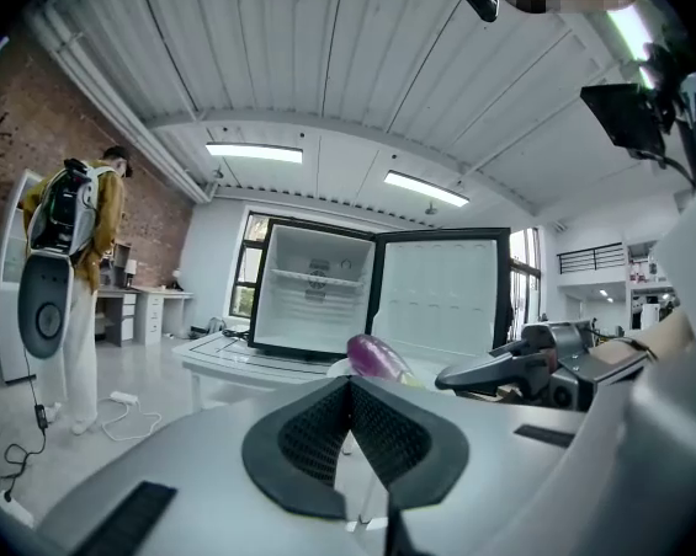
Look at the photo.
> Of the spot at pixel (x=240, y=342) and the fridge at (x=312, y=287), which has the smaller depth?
The spot at pixel (x=240, y=342).
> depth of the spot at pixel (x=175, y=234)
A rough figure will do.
Maybe 263 cm.
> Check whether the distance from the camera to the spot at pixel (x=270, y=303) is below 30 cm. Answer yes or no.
no
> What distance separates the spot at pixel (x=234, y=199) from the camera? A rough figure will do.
It's roughly 323 cm from the lens.
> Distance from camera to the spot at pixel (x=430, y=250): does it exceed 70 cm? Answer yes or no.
no
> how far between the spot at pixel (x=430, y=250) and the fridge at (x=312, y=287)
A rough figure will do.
~52 cm
